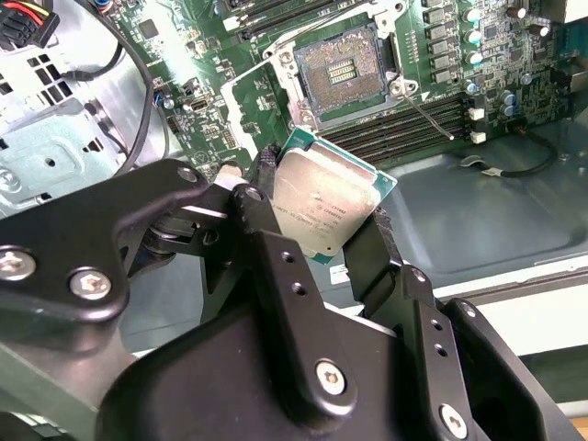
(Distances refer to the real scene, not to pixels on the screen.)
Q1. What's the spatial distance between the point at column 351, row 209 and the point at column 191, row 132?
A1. 19.9 cm

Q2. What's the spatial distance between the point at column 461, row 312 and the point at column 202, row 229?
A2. 8.2 cm

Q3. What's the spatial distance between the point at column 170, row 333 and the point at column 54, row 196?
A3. 12.0 cm

